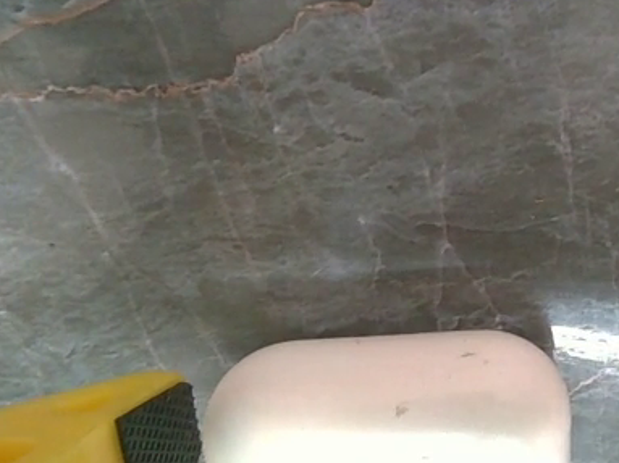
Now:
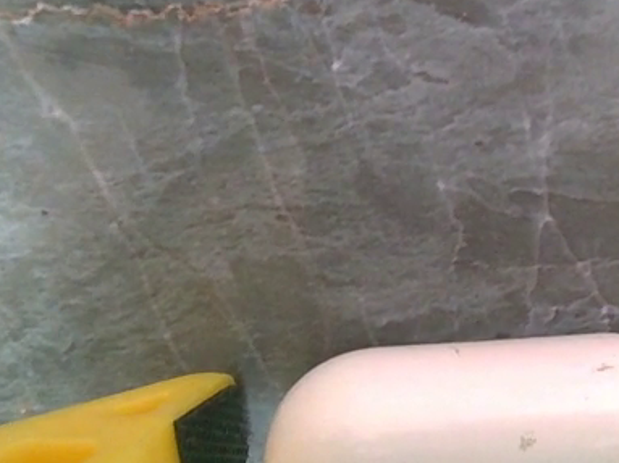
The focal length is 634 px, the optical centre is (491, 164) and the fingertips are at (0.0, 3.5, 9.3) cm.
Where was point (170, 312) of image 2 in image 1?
[150, 323]
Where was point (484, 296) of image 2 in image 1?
[400, 308]
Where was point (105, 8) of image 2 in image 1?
[100, 89]
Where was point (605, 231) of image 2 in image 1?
[494, 255]
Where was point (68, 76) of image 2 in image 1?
[71, 140]
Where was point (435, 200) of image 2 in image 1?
[358, 232]
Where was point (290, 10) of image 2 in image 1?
[240, 88]
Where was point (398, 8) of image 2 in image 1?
[322, 85]
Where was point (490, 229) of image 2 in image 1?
[402, 254]
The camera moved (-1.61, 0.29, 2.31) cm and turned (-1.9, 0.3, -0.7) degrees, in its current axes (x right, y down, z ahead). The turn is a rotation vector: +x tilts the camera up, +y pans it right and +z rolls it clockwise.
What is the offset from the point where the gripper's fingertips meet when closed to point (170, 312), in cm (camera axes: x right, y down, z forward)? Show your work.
In image 1: (150, 323)
Lens distortion: small, but the shift is too small to rely on once the turn is undone
Depth by eye ≈ 8.9 cm
Right of the camera = (x - centre x) × depth / focal length = (170 - 491) × 8.9 / 634 = -4.5 cm
Down from the camera = (y - centre y) × depth / focal length = (312 - 164) × 8.9 / 634 = 2.1 cm
From the fingertips = (right, down, depth) - fingertips = (-4.5, 2.1, 8.9) - (0.0, 3.5, 9.3) = (-4.5, -1.4, -0.4) cm
Would closing now pinch that exact spot? maybe
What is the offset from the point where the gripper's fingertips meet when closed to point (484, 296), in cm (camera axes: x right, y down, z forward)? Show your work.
In image 1: (400, 308)
Lens distortion: small
Corrected for the turn = (400, 308) rotated by (1.9, -0.3, 0.7) degrees = (396, 285)
Parallax in x = 396 - 484 = -88 px
Pixels from centre = 396 - 491 = -95 px
Depth = (focal length × move right - pixels from centre × move ahead) / parallax = (634 × (-1.61) - (-95) × 2.31) / (-88) = (-1020.74 - (-219.45)) / (-88) = -801.29 / (-88) = 9.1 cm
Right of the camera = (x - centre x) × depth / focal length = (484 - 491) × 9.1 / 634 = -0.1 cm
Down from the camera = (y - centre y) × depth / focal length = (296 - 164) × 9.1 / 634 = 1.9 cm
From the fingertips = (right, down, depth) - fingertips = (-0.1, 1.9, 9.1) - (0.0, 3.5, 9.3) = (-0.1, -1.6, -0.2) cm
Would closing now pinch that exact spot? maybe
